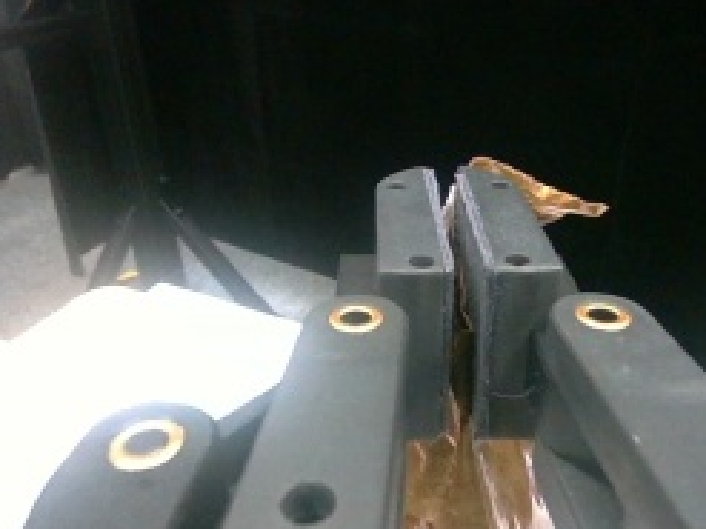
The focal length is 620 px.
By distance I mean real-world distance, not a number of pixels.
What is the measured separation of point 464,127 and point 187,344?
2.448ft

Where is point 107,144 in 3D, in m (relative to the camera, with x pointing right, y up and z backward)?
(-0.566, 0.279, -1.474)

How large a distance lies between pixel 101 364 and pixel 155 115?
1.152 meters

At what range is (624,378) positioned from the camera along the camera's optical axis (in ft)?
0.205

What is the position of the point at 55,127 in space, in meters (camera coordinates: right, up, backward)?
(-0.622, 0.290, -1.344)

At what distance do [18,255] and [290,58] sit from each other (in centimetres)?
131.0

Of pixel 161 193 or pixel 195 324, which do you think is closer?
pixel 195 324

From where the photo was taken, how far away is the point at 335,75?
118.9 cm

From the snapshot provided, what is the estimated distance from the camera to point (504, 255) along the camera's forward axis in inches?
3.32

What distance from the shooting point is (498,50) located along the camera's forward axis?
0.999 meters

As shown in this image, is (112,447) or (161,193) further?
(161,193)

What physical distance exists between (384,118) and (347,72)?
11.2 centimetres

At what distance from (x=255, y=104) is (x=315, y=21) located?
0.244 m

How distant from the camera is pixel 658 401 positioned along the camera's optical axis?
0.059 metres

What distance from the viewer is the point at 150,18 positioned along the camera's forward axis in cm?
138.4

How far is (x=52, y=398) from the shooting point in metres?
0.440

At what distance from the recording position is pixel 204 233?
1.592 metres

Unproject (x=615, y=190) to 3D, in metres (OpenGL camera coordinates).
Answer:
(0.438, 0.124, -0.997)

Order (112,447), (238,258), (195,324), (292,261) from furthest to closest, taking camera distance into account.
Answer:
(238,258), (292,261), (195,324), (112,447)

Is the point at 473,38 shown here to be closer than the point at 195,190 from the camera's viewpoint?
Yes

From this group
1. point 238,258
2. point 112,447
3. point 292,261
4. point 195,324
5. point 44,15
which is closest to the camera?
point 112,447

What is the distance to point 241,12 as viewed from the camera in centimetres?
124.2

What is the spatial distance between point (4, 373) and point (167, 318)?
0.117 meters
